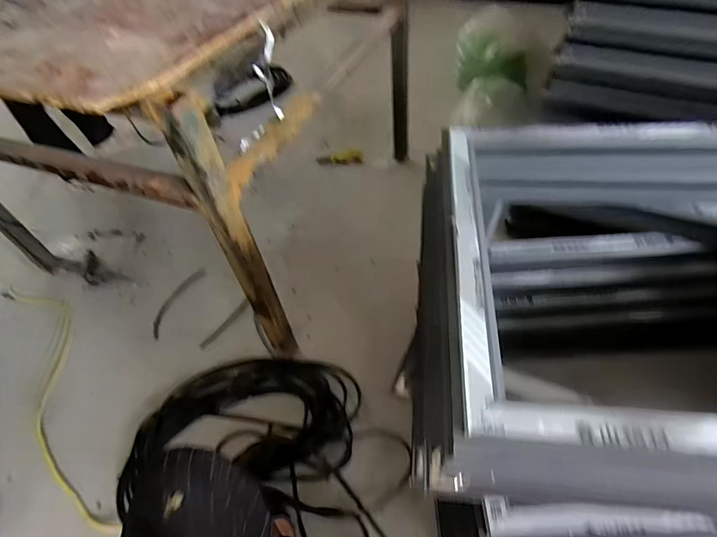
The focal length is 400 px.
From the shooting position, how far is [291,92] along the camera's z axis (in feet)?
6.95

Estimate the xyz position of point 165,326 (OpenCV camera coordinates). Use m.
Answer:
(-0.566, 0.169, 1.190)

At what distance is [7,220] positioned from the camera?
118.2 centimetres

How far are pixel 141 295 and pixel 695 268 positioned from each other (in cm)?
144.0

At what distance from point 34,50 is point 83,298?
80.3 centimetres

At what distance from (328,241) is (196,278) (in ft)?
1.44

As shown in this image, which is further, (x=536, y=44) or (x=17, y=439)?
(x=536, y=44)

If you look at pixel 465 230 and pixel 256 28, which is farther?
pixel 256 28

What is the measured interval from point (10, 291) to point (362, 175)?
123.6 centimetres

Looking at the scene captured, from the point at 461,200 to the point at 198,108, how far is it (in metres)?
0.40

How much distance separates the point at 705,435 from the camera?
1.043 feet

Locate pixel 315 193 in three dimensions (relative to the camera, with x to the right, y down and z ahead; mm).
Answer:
(-163, -285, 1546)

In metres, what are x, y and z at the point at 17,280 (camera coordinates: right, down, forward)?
(-1.100, 0.040, 1.319)

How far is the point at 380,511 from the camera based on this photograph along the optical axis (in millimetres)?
850

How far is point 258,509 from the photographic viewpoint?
18.88 inches

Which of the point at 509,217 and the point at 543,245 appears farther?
the point at 509,217

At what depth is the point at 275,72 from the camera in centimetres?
204.4

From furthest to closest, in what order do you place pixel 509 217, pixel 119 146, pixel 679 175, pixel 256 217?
pixel 119 146 → pixel 256 217 → pixel 509 217 → pixel 679 175

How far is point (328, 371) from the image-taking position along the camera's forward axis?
1.07 meters

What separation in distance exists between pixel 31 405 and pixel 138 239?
61.7 cm

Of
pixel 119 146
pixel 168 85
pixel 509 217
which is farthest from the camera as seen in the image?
pixel 119 146

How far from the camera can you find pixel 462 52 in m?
1.77

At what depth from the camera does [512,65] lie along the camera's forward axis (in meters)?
1.58
